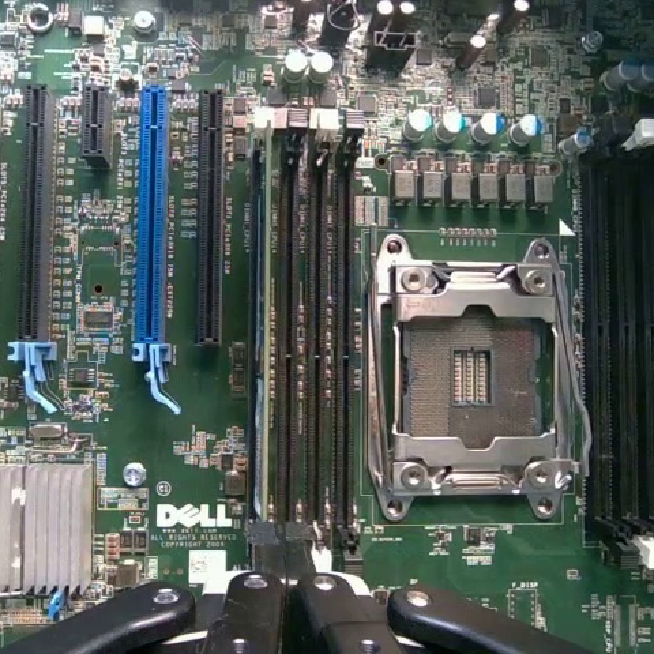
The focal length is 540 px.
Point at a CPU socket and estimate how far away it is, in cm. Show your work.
Position in the image: (474, 395)
Edge pixels: (478, 262), (478, 495)
Size in the image = 495 − 262 = 233 px
Actual size ≈ 8.5 cm
Depth = focal length × actual size ÷ size in the image = 540 × 8.5 ÷ 233 = 19.7 cm
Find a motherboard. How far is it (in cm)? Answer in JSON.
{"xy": [202, 285], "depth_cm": 19.2}
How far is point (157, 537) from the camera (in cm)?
19.1
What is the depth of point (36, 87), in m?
0.19
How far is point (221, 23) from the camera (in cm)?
20.1
